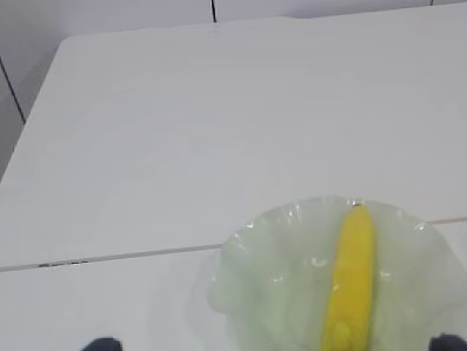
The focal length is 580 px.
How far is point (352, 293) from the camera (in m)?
0.498
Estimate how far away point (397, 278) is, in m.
0.547
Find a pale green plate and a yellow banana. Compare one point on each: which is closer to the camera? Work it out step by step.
Pale green plate: at (272, 278), depth: about 55.4 cm
Yellow banana: at (351, 297), depth: about 49.5 cm
Compare the depths: 49.5 < 55.4
Answer: yellow banana
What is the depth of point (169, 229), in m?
0.639
